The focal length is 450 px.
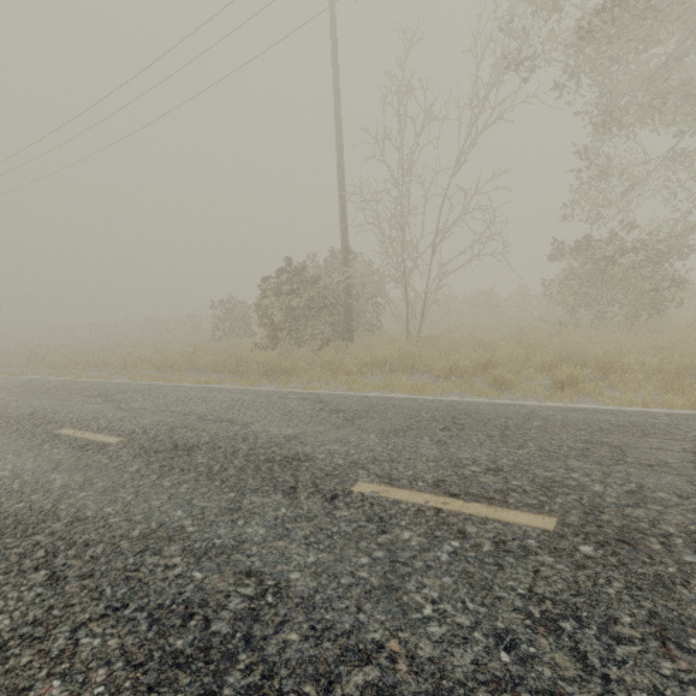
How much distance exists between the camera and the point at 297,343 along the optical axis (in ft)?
51.8

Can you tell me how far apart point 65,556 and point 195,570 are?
41.2 inches

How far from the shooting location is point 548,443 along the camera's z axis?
457 cm

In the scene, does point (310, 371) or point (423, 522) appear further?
point (310, 371)

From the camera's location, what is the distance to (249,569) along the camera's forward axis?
271 centimetres

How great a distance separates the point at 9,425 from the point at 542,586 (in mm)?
7882

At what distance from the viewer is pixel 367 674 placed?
193 centimetres

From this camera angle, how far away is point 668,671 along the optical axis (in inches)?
73.9

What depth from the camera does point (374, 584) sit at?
2503mm

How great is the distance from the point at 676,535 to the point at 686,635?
906 millimetres

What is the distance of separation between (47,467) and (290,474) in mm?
2890

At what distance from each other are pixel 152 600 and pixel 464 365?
7.94 metres

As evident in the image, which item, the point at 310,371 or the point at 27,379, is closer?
the point at 310,371

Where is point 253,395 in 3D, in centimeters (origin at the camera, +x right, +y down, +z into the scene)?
(-175, 88, 821)

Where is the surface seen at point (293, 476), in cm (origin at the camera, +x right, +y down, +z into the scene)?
(-50, 117, 408)

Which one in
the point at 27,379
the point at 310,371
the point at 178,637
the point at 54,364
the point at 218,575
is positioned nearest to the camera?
the point at 178,637

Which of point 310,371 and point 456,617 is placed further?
point 310,371

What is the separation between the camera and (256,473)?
4206 millimetres

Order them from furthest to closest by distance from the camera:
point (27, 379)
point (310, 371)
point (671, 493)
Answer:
1. point (27, 379)
2. point (310, 371)
3. point (671, 493)

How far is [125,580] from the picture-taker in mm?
2685

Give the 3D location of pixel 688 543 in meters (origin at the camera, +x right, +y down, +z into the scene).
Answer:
(1.94, 1.13, 2.71)
